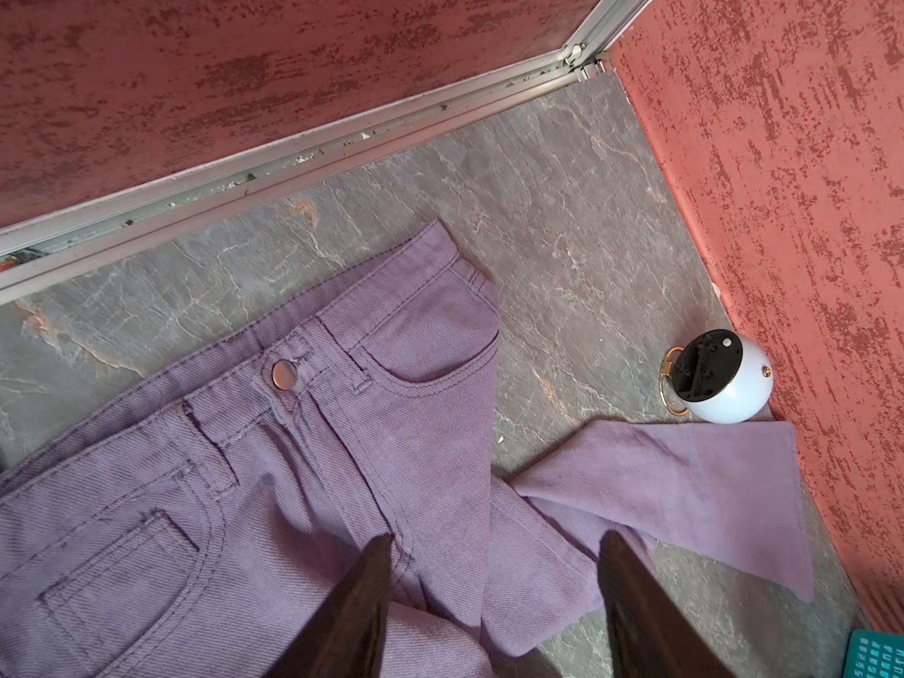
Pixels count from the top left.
| the cloth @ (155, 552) distance (gripper tips) (meters) | 0.22 |
